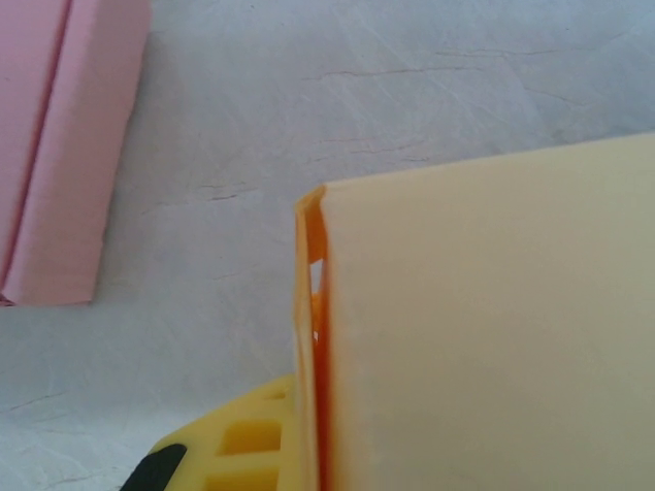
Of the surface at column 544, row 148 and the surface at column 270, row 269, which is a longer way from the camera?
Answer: The surface at column 544, row 148.
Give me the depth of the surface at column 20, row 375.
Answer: 12.3 centimeters.
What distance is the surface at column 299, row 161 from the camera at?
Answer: 14.7 centimeters.
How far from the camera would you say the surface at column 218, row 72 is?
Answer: 14.7 centimeters.
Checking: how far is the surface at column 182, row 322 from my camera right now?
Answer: 13.3 centimeters.
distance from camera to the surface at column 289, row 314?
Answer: 13.9 centimeters.
